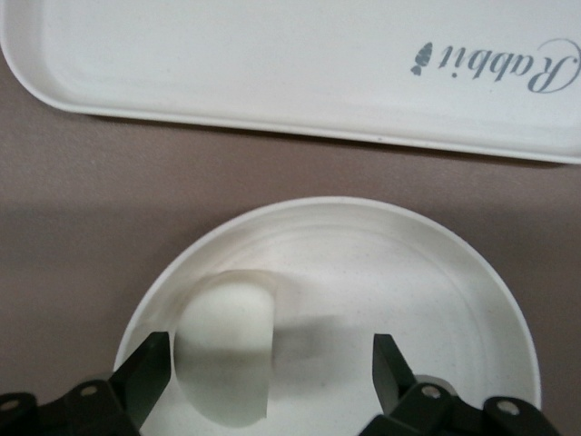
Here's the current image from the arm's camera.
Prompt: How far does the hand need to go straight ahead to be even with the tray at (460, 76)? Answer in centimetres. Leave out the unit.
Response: 2

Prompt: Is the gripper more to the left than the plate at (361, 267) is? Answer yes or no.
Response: Yes.

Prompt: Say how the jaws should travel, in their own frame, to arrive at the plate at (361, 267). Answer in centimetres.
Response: 4 to the right / 4 up / 2 forward

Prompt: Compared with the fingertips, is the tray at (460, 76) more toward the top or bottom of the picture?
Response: Top.

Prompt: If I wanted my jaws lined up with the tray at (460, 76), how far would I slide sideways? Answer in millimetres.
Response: 92 to the right

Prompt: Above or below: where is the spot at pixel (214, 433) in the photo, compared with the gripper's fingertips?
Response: Below.

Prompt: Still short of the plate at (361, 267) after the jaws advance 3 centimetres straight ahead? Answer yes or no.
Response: No.

